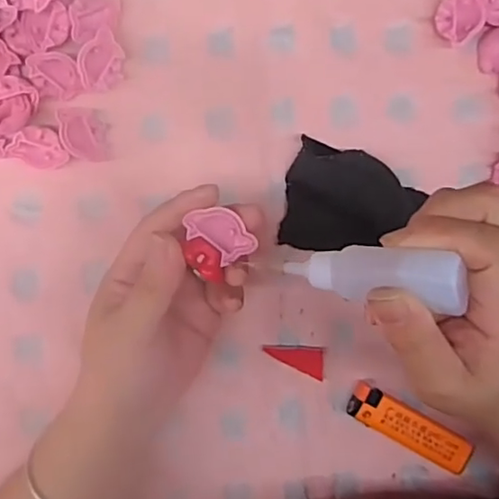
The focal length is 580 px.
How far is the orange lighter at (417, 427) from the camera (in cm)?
35.7
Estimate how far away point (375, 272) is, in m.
0.23
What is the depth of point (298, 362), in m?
0.36
